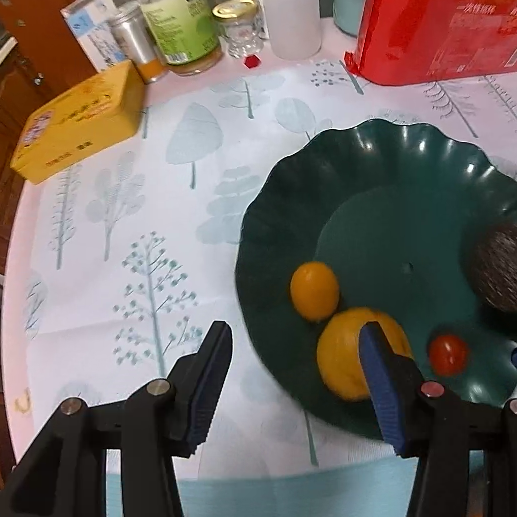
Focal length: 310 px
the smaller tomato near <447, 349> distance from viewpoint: 0.168 m.
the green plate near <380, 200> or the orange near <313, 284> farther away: The green plate.
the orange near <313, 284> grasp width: 0.030 m.
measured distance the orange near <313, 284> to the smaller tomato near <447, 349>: 0.095 m.
